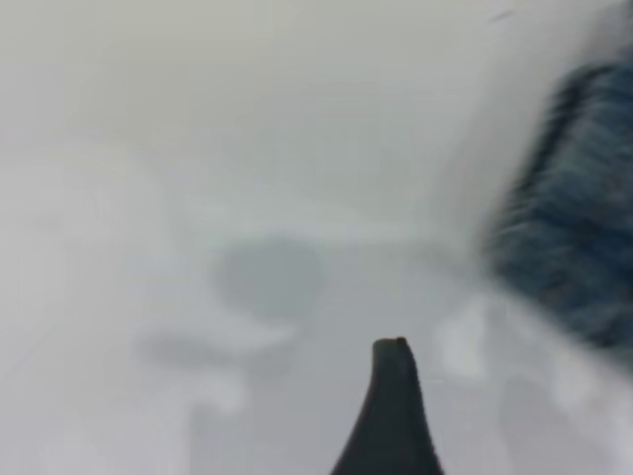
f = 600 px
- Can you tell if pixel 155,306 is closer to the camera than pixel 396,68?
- Yes.
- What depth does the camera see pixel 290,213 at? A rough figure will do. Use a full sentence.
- The image puts pixel 290,213 at a depth of 21 cm.
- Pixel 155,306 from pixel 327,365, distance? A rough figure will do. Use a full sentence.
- The Euclidean distance from pixel 155,306 to pixel 327,365 measures 6 cm.
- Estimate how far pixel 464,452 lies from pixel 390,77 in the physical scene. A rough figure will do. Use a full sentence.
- Pixel 390,77 and pixel 464,452 are 13 cm apart.
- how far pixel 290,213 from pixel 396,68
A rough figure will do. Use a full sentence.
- The Euclidean distance from pixel 290,213 to pixel 396,68 measures 7 cm.
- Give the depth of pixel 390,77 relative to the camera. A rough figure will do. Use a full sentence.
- Seen from the camera, pixel 390,77 lies at a depth of 22 cm.
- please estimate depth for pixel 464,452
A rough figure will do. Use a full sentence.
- Pixel 464,452 sits 20 cm from the camera.
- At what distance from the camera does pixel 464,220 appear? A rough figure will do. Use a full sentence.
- The camera is separated from pixel 464,220 by 22 cm.
